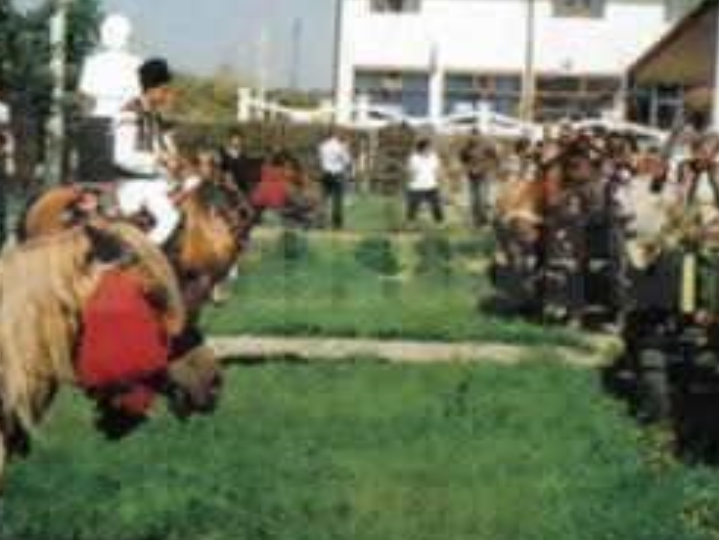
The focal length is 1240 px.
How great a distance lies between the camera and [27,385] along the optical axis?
449 centimetres

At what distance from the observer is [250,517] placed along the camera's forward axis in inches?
286

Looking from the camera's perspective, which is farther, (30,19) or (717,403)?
(30,19)

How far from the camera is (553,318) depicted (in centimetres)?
1572

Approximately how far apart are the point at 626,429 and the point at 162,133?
4495mm

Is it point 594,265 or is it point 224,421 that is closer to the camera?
point 224,421

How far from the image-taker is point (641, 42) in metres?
46.2

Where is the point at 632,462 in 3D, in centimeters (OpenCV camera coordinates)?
(192, 134, 877)

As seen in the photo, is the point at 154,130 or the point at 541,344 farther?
the point at 541,344

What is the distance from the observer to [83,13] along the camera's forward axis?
21288mm

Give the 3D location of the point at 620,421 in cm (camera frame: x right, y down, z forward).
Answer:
(210, 121, 1001)

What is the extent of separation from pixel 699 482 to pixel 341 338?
5.69 metres

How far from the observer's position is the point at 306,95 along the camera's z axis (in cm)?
5676

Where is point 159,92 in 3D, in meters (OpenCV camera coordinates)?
(-1.60, -1.42, 9.81)

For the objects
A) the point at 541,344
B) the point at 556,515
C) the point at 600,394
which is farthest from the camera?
the point at 541,344

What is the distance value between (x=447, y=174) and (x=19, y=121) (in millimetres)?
16822

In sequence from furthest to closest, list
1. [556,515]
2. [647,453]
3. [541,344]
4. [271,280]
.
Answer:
[271,280]
[541,344]
[647,453]
[556,515]

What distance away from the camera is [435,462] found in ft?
28.1

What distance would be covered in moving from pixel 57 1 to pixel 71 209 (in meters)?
16.0

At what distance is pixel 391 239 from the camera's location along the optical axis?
24.6 m

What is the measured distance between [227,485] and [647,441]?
343cm

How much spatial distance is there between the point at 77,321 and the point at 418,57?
42569 millimetres

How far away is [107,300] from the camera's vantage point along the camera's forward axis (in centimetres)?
448
